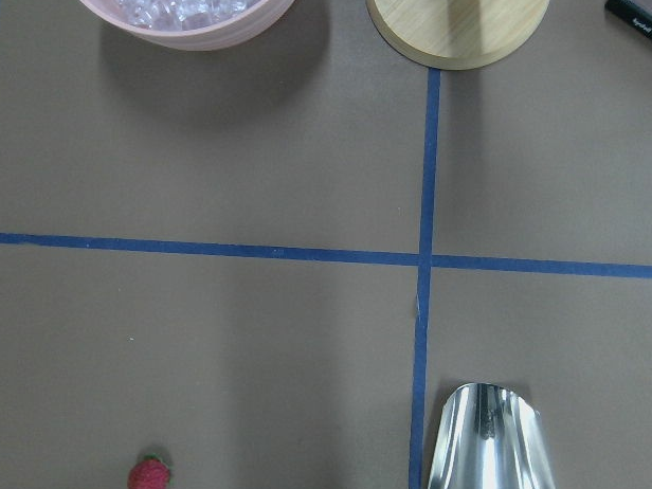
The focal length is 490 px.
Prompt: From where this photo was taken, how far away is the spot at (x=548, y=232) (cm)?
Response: 38.7 centimeters

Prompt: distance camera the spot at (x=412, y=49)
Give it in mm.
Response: 394 millimeters

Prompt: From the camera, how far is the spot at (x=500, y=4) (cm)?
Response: 38.5 centimeters

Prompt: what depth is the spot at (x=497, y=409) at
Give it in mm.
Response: 374 millimeters

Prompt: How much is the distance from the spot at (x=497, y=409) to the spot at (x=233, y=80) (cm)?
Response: 34.1 centimeters

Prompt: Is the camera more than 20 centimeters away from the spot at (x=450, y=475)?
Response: yes

